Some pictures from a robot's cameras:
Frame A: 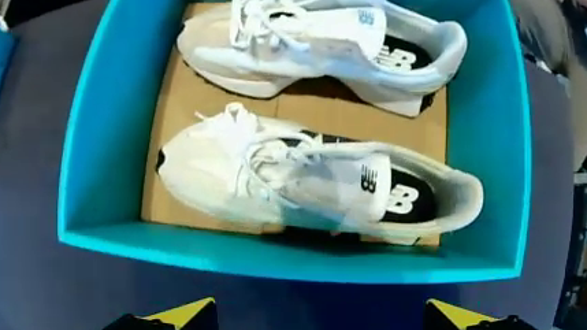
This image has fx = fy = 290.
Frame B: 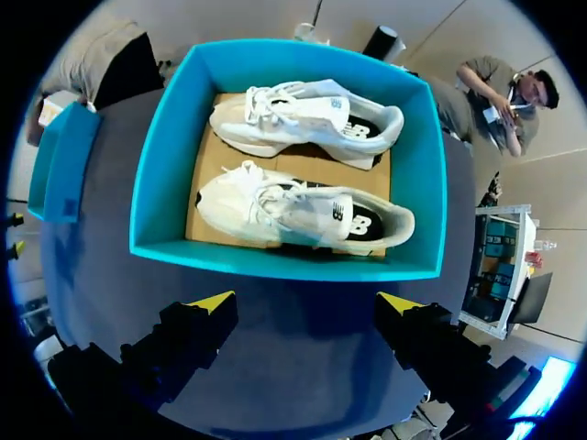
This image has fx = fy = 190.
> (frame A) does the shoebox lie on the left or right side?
right
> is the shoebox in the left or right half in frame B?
right
